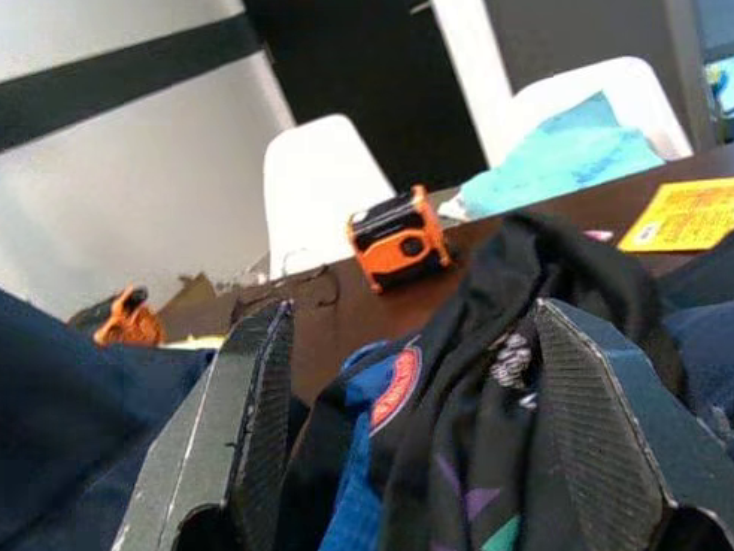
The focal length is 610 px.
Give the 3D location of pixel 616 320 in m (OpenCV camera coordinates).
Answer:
(0.100, 0.018, 0.246)

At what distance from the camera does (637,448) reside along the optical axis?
76mm

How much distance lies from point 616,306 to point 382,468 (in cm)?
11.4

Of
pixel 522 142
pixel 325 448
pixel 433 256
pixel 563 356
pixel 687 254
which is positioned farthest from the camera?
pixel 522 142

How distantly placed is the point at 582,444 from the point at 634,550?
19 millimetres

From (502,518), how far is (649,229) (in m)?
0.402

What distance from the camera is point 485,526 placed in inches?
8.13

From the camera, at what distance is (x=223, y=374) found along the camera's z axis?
8.5cm

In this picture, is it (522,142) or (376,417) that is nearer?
(376,417)

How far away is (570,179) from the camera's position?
33.70 inches

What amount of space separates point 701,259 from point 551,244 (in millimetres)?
179

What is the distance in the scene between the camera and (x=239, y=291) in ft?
2.667

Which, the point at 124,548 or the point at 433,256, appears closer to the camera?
the point at 124,548

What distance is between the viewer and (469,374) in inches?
9.97

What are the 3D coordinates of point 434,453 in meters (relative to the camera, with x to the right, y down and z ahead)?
(0.025, 0.065, 0.228)

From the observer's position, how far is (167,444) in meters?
0.076

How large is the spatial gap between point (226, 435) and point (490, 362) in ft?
0.634

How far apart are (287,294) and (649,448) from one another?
68.7cm

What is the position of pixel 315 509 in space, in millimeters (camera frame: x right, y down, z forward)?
(-25, 114, 304)

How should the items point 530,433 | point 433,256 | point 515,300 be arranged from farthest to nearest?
point 433,256 → point 515,300 → point 530,433

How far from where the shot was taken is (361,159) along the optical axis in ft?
4.570

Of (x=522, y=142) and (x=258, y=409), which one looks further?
(x=522, y=142)

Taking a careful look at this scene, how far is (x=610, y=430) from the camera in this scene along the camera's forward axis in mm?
84
